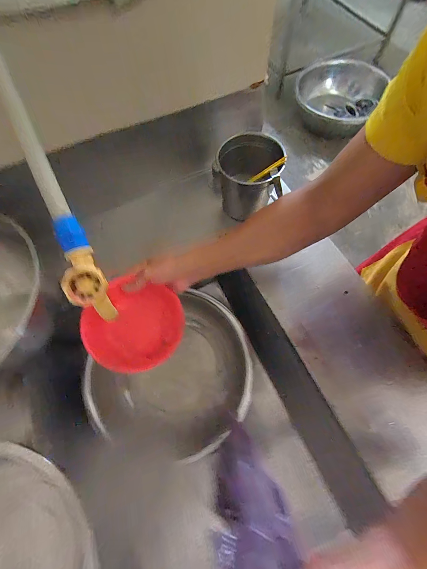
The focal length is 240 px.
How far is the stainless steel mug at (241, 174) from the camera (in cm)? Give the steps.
Endpoints: (244, 132), (244, 220)
Actual span ≈ 19.9 cm
Span in the image = 220 - 132 = 88 px
Depth = focal length · actual span / span in the image = 240 · 19.9 / 88 = 54.3 cm
